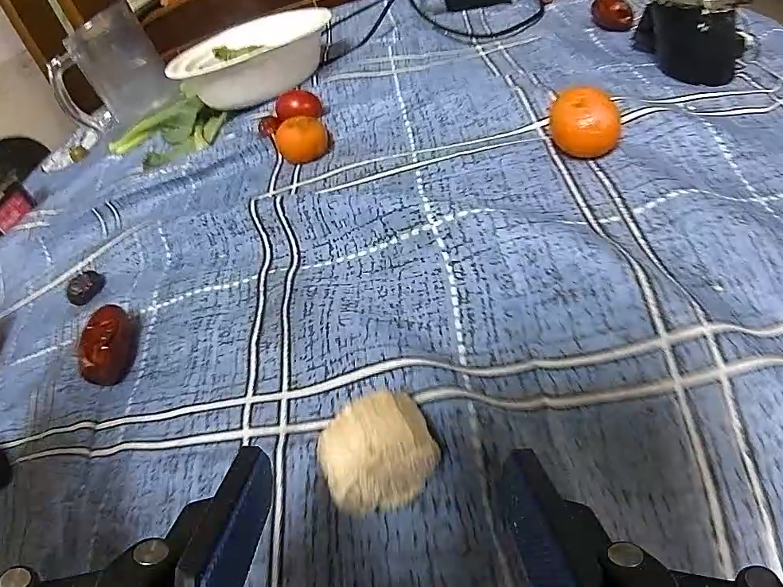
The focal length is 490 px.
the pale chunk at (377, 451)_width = 3 cm
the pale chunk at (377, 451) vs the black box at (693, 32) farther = the black box
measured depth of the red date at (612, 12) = 29 cm
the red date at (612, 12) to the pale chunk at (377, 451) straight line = 36 cm
